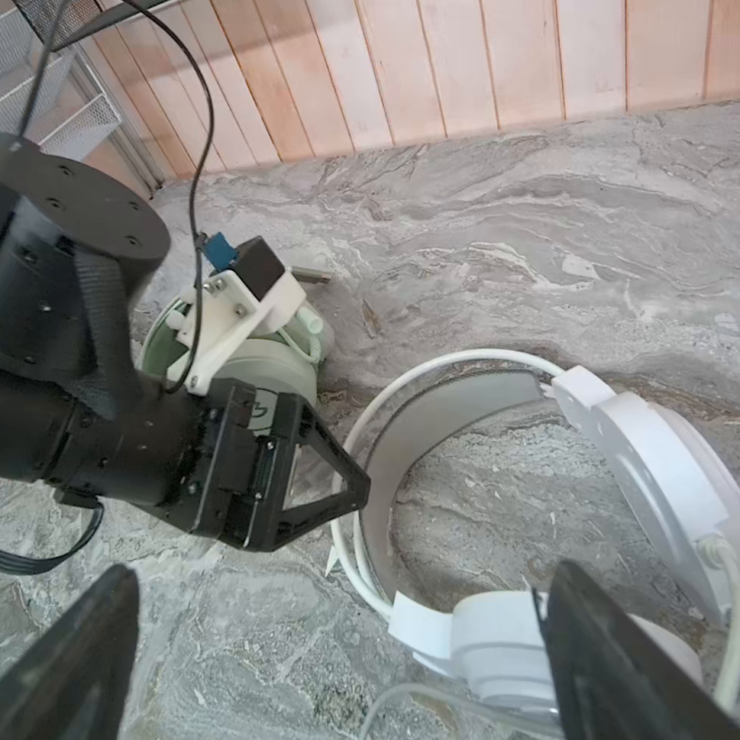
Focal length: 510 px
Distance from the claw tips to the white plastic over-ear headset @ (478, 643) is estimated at 15.6 centimeters.
